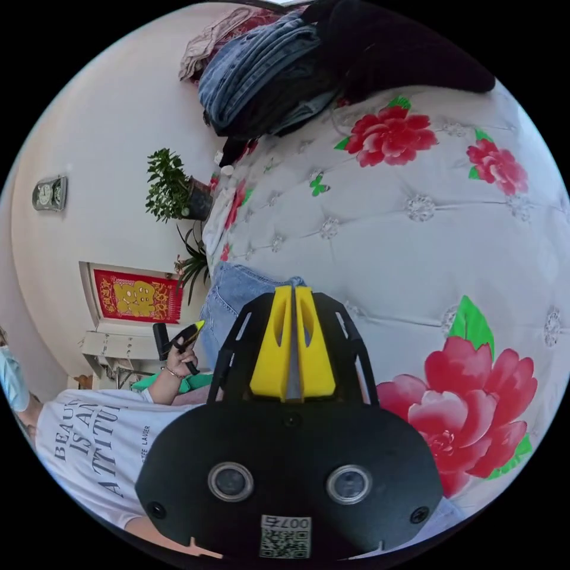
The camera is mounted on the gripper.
**What's the depth of the spot at (144, 307) in this frame?
A: 56 in
B: 13 in
C: 27 in**
A

**How far does the spot at (230, 393) lie from the point of view of this shot?
A: 1 in
B: 2 in
C: 3 in**
B

**What depth would a depth sensor at the camera report for the spot at (320, 227)?
A: 6 in
B: 9 in
C: 14 in**
B

